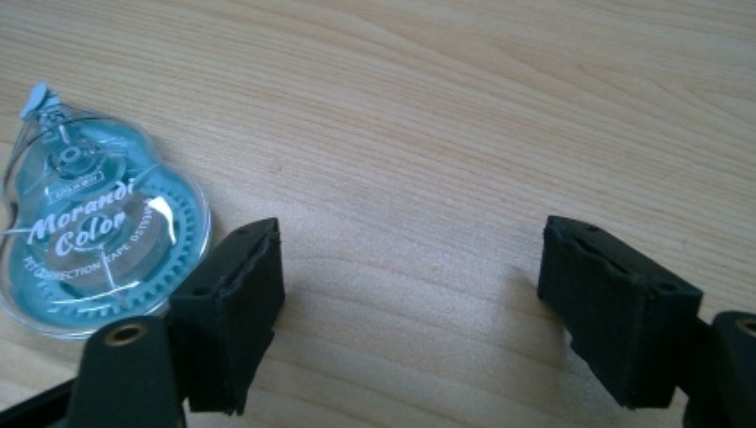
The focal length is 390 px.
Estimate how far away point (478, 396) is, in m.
0.10
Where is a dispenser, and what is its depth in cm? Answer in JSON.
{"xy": [88, 241], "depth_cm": 9.6}
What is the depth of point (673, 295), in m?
0.06
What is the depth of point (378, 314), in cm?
10.5
